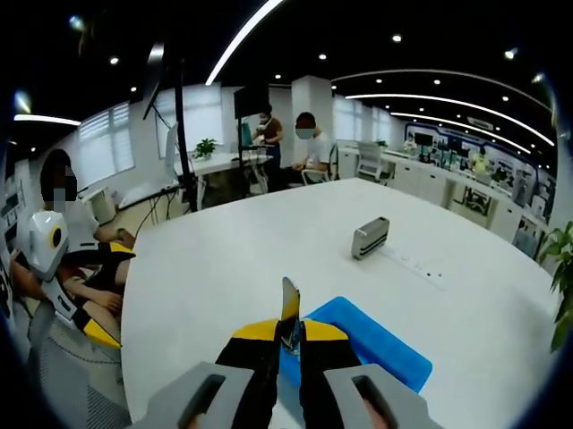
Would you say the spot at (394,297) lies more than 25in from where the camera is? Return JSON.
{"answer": false}

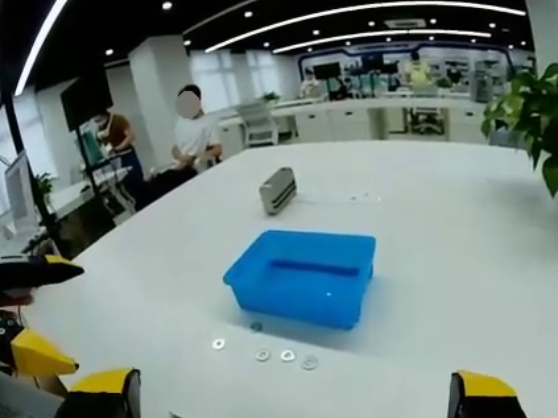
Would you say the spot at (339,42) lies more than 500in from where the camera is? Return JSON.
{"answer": false}

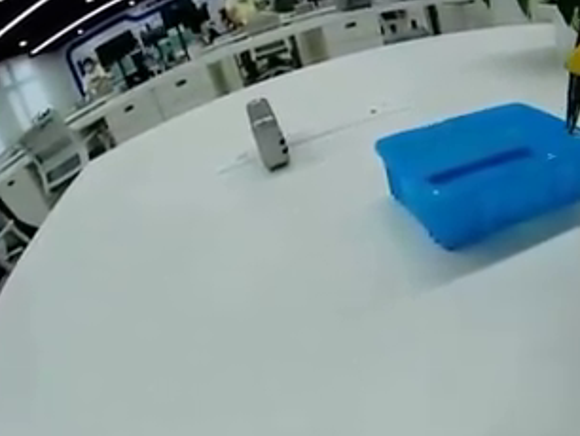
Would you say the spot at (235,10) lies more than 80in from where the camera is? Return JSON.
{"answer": true}

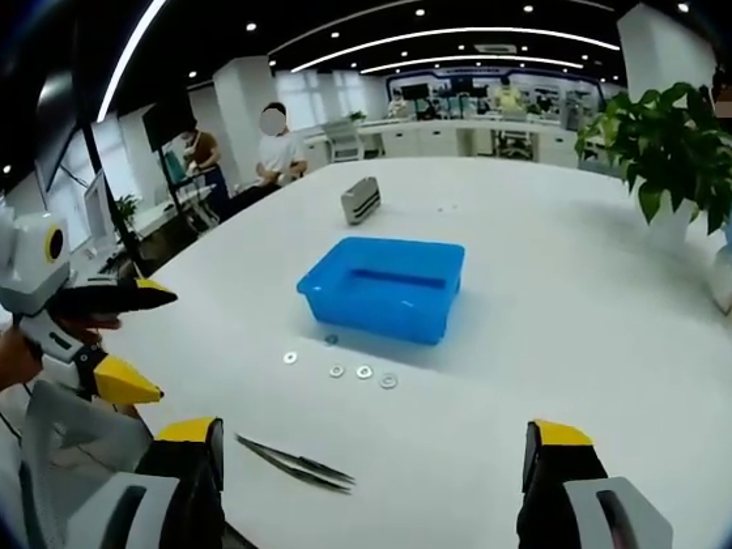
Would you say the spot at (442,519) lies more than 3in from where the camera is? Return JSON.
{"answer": true}

